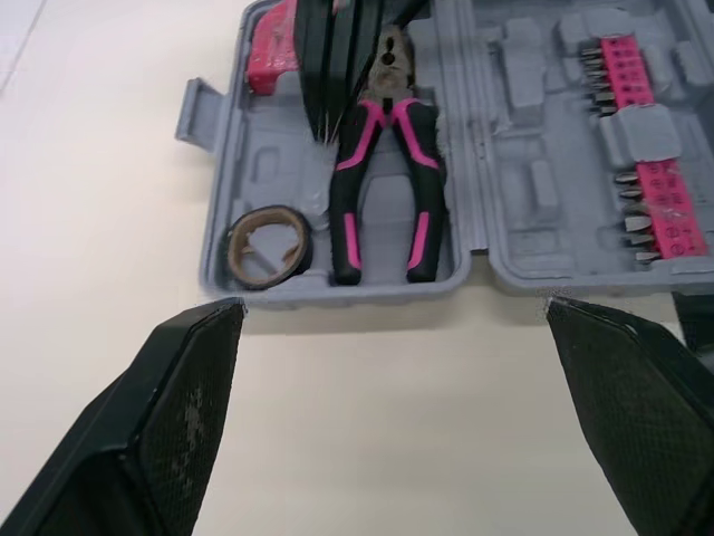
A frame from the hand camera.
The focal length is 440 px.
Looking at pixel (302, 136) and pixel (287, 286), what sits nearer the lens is pixel (287, 286).
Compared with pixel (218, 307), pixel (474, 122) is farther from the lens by 12.4 cm.
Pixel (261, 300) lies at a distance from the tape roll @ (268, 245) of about 3.3 cm.
